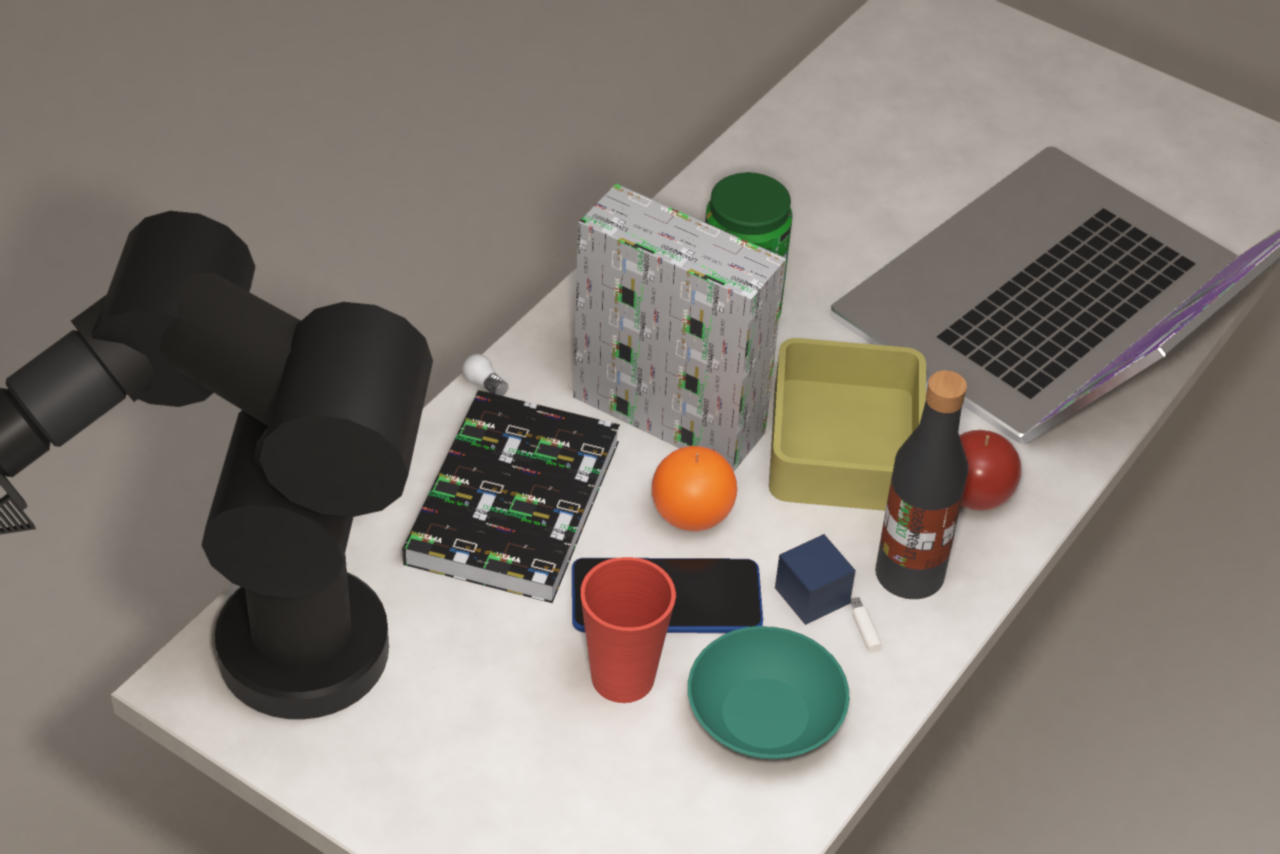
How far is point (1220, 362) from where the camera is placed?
3.23 m

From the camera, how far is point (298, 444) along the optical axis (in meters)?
1.62

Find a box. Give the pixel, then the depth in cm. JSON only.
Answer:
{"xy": [675, 325], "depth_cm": 196.3}

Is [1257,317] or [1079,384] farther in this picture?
[1257,317]

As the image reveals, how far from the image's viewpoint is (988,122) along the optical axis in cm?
239.8

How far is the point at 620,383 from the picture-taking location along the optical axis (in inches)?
80.80

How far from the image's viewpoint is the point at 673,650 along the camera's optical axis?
1.91 metres

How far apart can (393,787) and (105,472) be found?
1.31m

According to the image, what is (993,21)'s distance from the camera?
8.256 ft

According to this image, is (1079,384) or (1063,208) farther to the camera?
(1063,208)

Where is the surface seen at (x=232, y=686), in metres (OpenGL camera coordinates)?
(-0.326, -0.207, -1.849)

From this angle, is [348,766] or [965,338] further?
[965,338]

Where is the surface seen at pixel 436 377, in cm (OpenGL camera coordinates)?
(-27.6, 6.7, -314.2)

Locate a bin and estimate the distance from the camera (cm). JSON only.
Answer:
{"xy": [842, 420], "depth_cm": 209.4}

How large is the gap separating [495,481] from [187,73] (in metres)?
1.77

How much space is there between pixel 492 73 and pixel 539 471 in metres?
1.70

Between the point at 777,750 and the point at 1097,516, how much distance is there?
1.29 m

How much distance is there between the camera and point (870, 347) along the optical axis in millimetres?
2091

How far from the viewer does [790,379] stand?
6.975ft
